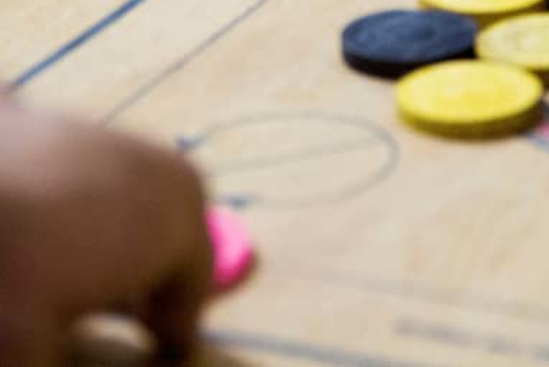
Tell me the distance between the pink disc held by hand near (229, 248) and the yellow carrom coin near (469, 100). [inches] The yellow carrom coin near (469, 100) lies at a distance from the pink disc held by hand near (229, 248) of about 2.8 inches.
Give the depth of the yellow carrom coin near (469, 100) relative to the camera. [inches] The distance between the lens and the yellow carrom coin near (469, 100) is 19.8 inches.
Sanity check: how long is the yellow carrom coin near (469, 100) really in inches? In real life, the yellow carrom coin near (469, 100) is about 1.2 inches long.
